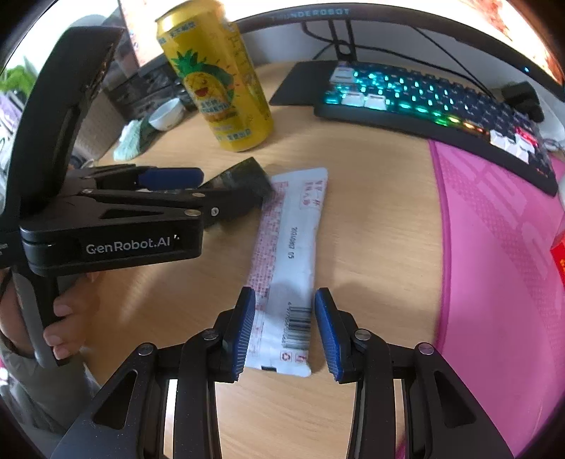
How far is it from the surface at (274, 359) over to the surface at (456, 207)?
Around 17.6cm.
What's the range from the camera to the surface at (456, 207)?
Approximately 13.2cm.
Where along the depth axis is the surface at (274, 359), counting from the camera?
That's 12.0cm.
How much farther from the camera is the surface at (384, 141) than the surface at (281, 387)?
Around 6.6cm deeper.
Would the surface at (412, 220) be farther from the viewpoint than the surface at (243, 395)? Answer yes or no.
Yes
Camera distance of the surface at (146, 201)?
Approximately 9.5cm.
